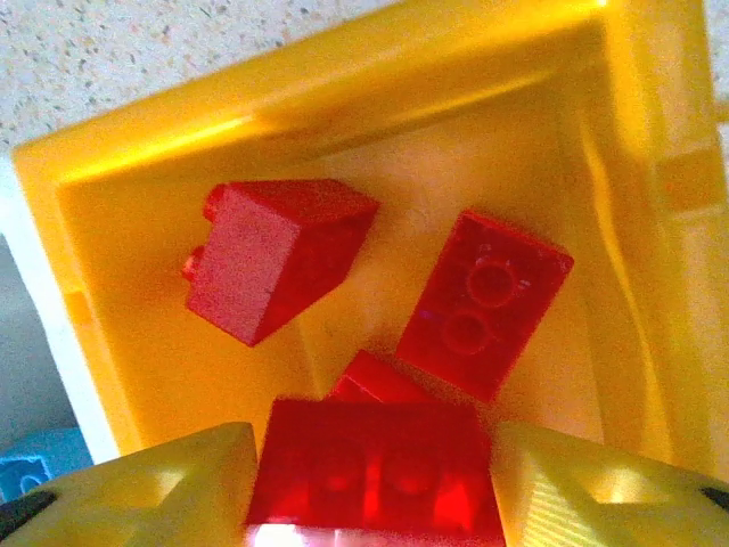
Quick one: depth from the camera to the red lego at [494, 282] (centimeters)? 11.8
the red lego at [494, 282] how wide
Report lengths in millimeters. 30
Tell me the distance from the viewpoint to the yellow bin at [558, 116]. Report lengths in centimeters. 12.5
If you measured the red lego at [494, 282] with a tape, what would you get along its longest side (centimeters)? 4.6
